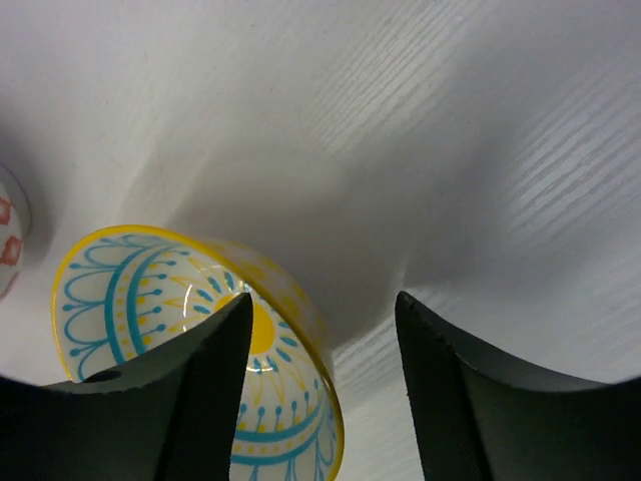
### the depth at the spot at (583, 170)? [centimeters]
12.4 centimeters

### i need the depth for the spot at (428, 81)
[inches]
5.0 inches

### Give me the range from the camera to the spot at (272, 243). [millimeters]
169 millimeters

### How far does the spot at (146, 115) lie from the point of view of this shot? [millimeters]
165 millimeters

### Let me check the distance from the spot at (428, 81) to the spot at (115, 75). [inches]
5.0 inches

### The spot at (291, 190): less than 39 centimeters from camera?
yes

